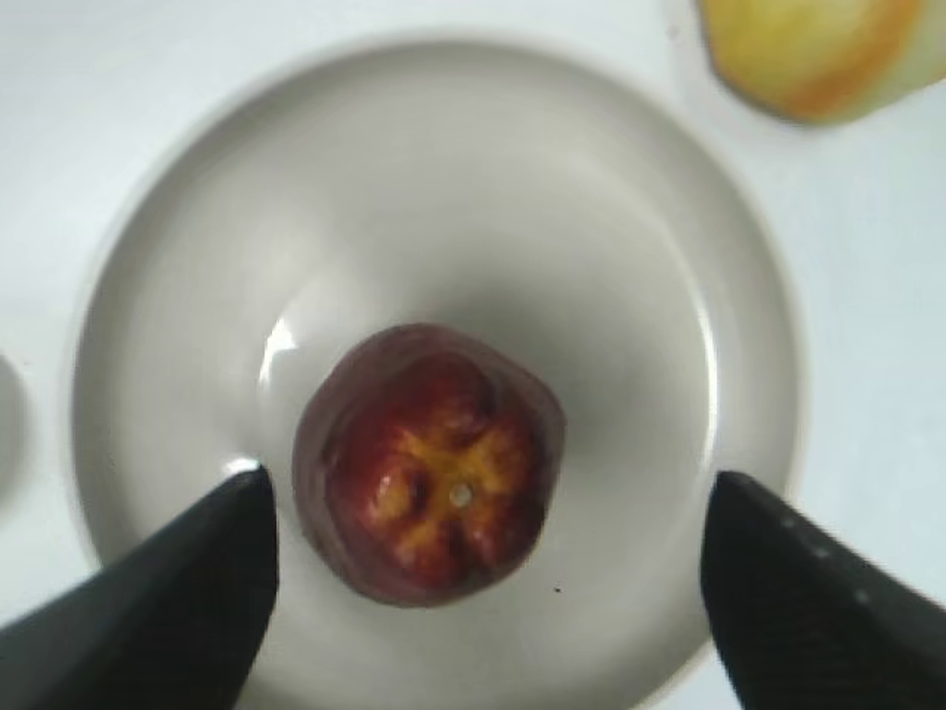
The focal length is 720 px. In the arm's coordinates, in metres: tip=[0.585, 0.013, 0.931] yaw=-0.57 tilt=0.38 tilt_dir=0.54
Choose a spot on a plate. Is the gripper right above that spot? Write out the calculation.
Plate: at (637, 265)
Spot straight below the gripper: (415, 414)
Gap right in the image: about 0.083 m
Gap up in the image: about 0.056 m
Image right, in the arm's axes = (cos(yaw), sin(yaw)) = (cos(-0.57), sin(-0.57)) = (0.842, -0.540)
Image up, in the arm's axes = (-sin(yaw), cos(yaw)) = (0.540, 0.842)
Move = gap right * image right + gap up * image up = 0.083 * (0.842, -0.540) + 0.056 * (0.540, 0.842) = (0.100, 0.002) m
Target = tip + move = (0.585, 0.013) + (0.100, 0.002) = (0.685, 0.015) m
Length of the move = sqrt(0.100^2 + 0.002^2) = 0.100 m
Lined up (within 0.02 m)? 0.100 >= 0.02, so no
